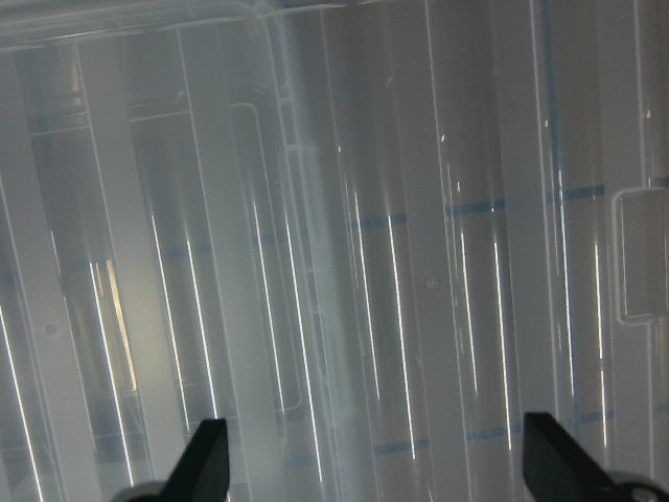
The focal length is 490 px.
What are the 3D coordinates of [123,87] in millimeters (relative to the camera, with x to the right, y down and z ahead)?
(-132, -102, 301)

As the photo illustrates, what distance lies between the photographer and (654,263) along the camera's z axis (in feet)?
1.026

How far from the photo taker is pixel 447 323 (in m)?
0.319

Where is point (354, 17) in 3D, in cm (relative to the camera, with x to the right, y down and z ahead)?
(1.1, -14.1, 29.3)

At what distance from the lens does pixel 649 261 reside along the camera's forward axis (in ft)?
1.026

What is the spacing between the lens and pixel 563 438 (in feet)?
0.415

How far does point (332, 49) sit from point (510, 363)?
0.232 metres

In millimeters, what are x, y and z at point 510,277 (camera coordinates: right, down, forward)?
(113, 17, 316)

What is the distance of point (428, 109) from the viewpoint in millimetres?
301

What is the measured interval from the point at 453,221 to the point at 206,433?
0.219 meters

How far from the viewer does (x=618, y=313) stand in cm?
31.8

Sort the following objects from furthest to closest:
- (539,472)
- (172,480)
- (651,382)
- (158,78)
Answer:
(651,382) > (158,78) > (539,472) > (172,480)

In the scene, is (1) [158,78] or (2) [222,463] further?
(1) [158,78]

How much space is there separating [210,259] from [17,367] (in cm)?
14.8

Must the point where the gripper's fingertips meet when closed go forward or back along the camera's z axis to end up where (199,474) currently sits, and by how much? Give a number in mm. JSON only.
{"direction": "back", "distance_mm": 45}

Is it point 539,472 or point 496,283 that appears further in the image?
point 496,283

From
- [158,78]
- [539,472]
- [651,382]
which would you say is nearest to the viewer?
[539,472]

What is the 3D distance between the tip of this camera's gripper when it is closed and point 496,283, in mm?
184

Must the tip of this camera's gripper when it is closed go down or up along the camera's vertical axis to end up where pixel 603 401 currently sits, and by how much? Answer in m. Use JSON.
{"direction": "down", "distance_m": 0.044}

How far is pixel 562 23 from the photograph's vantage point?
0.294 metres

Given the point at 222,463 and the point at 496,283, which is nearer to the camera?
the point at 222,463

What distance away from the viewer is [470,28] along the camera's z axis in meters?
0.295

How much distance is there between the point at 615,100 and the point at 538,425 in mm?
246

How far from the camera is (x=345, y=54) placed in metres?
0.297

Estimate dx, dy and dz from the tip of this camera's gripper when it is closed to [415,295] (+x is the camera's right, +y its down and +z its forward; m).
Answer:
(0.040, -0.029, 0.156)

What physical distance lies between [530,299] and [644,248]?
0.259 ft

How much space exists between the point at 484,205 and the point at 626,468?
210mm
